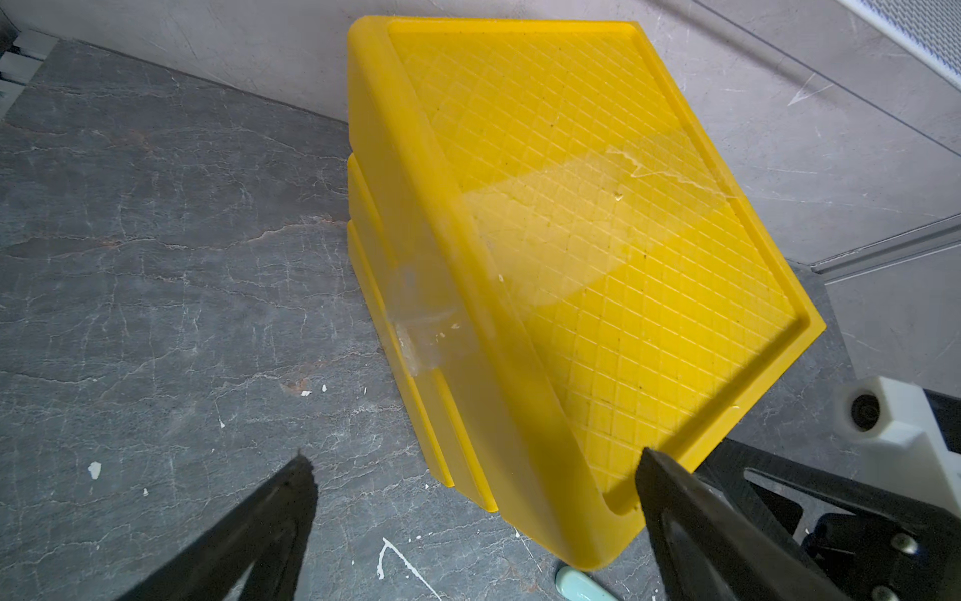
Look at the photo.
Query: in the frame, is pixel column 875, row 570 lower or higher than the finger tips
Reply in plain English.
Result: In the frame, pixel column 875, row 570 appears lower than the finger tips.
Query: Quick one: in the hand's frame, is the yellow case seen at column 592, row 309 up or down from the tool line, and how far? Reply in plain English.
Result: The up/down move of the end effector in its own frame that lines it up with the yellow case seen at column 592, row 309 is 0.9 inches up.
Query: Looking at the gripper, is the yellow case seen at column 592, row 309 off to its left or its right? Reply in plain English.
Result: To bring the tool in line with the yellow case seen at column 592, row 309, nudge it right.
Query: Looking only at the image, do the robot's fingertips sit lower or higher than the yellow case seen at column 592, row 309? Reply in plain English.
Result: The robot's fingertips are lower in the image.
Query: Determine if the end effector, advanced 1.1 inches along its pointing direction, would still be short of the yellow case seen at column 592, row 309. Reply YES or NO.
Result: YES
